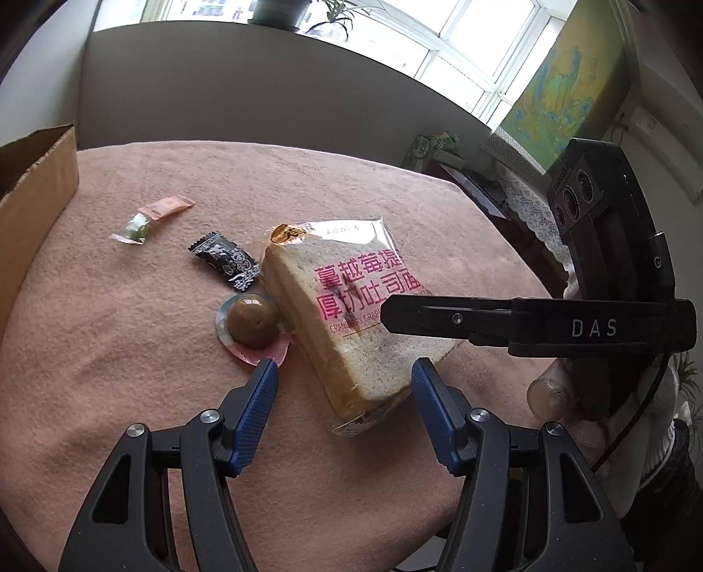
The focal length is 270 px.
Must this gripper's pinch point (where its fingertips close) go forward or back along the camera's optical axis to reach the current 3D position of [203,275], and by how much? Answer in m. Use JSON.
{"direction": "forward", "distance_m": 0.021}

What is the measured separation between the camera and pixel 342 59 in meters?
0.55

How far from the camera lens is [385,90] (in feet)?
2.22

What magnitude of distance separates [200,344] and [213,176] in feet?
0.58

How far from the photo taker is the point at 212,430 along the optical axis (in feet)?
0.22

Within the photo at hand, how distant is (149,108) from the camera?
16.67 inches

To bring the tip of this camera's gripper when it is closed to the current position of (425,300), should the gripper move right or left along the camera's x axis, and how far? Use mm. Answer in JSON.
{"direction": "right", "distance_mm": 35}

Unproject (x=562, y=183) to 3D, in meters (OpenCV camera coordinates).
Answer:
(0.132, -0.067, 0.117)

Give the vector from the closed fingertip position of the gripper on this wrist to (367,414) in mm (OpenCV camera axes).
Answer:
(10, 19, -19)

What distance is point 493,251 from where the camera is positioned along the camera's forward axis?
36.4 cm

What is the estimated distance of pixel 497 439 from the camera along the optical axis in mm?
60

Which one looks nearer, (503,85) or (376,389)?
(376,389)

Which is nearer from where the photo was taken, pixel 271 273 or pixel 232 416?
pixel 232 416

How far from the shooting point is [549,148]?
113.8 cm

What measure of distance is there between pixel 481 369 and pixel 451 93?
209.3cm

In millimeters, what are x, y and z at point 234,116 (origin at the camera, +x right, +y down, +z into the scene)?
(-301, -472, 572)

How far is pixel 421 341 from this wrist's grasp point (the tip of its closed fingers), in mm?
42

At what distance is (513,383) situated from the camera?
19.4cm

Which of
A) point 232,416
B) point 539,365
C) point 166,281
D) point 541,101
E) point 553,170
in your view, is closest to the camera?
point 232,416

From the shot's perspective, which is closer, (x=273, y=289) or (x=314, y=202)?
(x=273, y=289)

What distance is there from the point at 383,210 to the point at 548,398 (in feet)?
0.82

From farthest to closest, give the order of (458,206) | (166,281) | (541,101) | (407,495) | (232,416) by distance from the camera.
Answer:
(541,101), (458,206), (166,281), (407,495), (232,416)

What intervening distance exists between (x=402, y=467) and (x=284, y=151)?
1.143 ft

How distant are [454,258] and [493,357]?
127 millimetres

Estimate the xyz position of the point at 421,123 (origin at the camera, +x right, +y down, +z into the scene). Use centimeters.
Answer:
(27.2, -61.7, 82.4)

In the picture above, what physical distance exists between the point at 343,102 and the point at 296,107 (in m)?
0.15

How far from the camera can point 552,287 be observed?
1.12m
